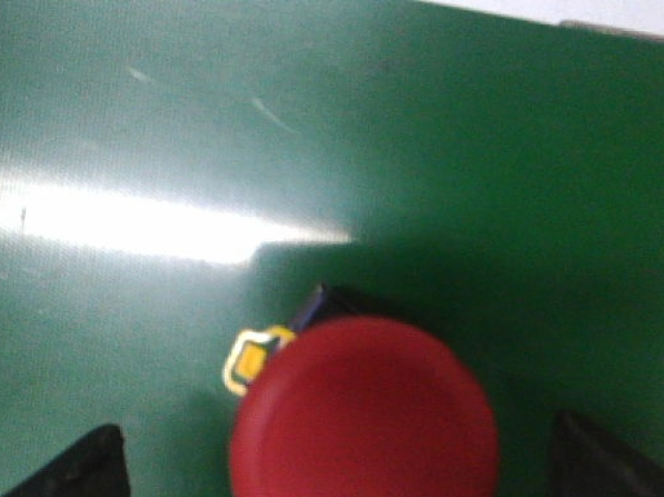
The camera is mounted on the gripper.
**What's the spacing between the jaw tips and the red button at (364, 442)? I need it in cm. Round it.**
2 cm

